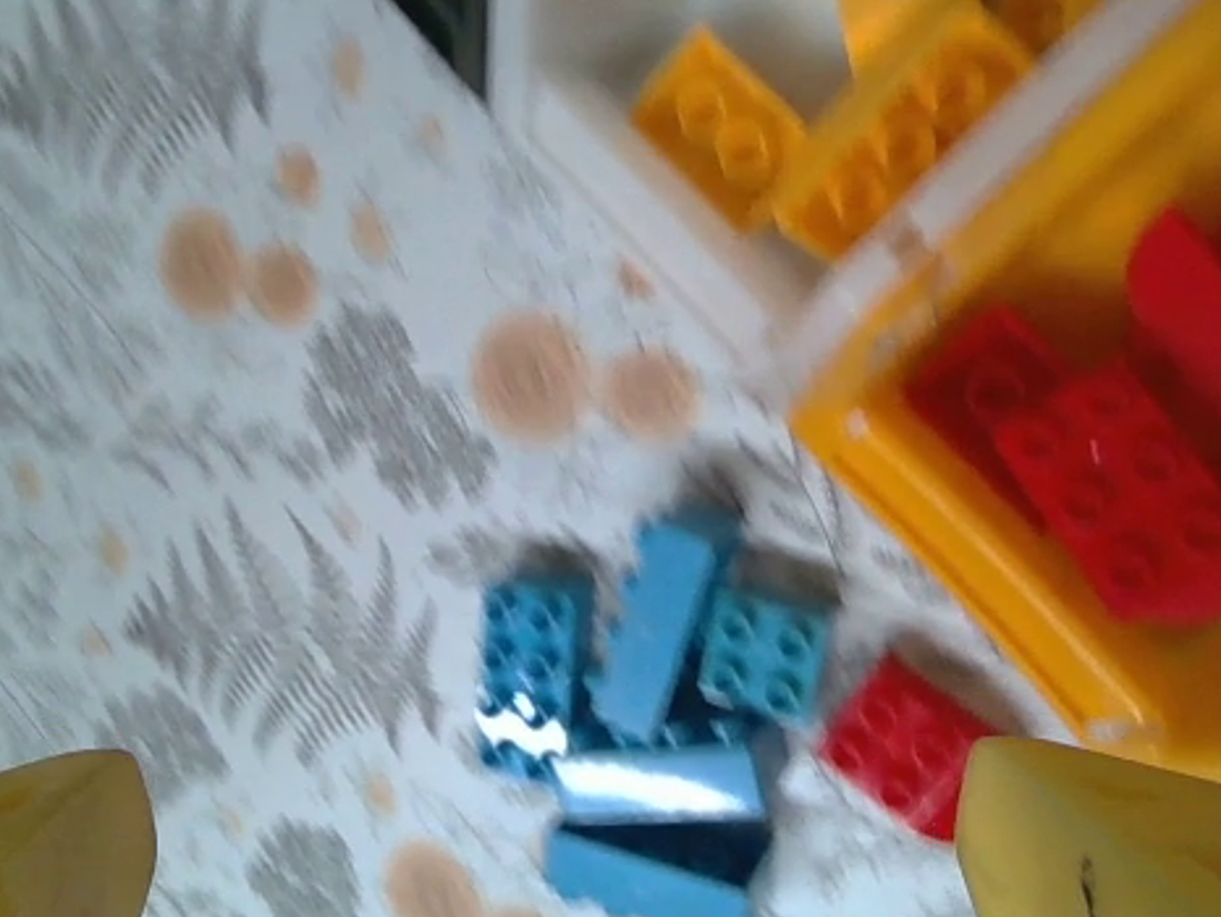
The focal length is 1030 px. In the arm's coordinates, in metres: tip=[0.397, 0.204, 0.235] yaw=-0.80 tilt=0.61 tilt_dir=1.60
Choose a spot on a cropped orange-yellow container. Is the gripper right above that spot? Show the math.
Cropped orange-yellow container: at (1062, 247)
Going straight down, the gripper lands at: (876, 514)
Offset right in the image ≈ 0.042 m
Offset up in the image ≈ 0.065 m
Image right, in the arm's axes = (cos(yaw), sin(yaw)) = (cos(-0.80), sin(-0.80)) = (0.697, -0.717)
Image up, in the arm's axes = (-sin(yaw), cos(yaw)) = (0.717, 0.697)
Move = offset right × image right + offset up × image up = 0.042 × (0.697, -0.717) + 0.065 × (0.717, 0.697) = (0.076, 0.015) m
Target = tip + move = (0.397, 0.204) + (0.076, 0.015) = (0.473, 0.219) m
Distance to move = √(0.076² + 0.015²) = 0.077 m
Lined up (within 0.02 m)? 0.077 ≥ 0.02, so no
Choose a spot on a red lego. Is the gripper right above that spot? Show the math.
Red lego: at (897, 742)
Going straight down, the gripper lands at: (876, 514)
Offset right in the image ≈ 0.002 m
Offset up in the image ≈ -0.065 m
Image right, in the arm's axes = (cos(yaw), sin(yaw)) = (cos(-0.80), sin(-0.80)) = (0.697, -0.717)
Image up, in the arm's axes = (-sin(yaw), cos(yaw)) = (0.717, 0.697)
Move = offset right × image right + offset up × image up = 0.002 × (0.697, -0.717) + (-0.065) × (0.717, 0.697) = (-0.045, -0.047) m
Target = tip + move = (0.397, 0.204) + (-0.045, -0.047) = (0.352, 0.157) m
Distance to move = √((-0.045)² + (-0.047)²) = 0.065 m
Lined up (within 0.02 m)? 0.065 ≥ 0.02, so no
